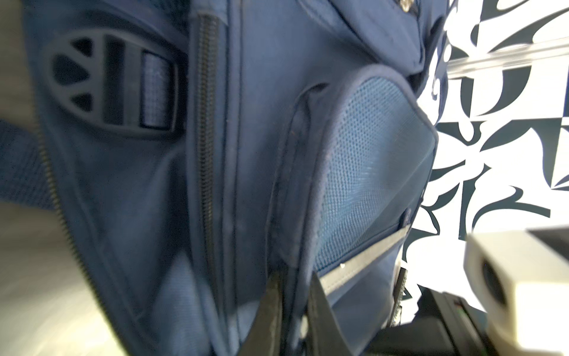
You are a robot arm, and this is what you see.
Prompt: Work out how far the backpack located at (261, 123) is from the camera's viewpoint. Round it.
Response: Its depth is about 8 centimetres.

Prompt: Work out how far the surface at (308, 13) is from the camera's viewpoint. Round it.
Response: Its depth is about 9 centimetres.

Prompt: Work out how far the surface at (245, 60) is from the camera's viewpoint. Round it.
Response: Its depth is about 7 centimetres.

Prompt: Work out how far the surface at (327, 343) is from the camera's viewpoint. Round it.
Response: Its depth is about 6 centimetres.

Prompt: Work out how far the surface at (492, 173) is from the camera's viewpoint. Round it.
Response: Its depth is about 56 centimetres.

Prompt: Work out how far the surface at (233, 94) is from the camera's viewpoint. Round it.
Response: Its depth is about 7 centimetres.

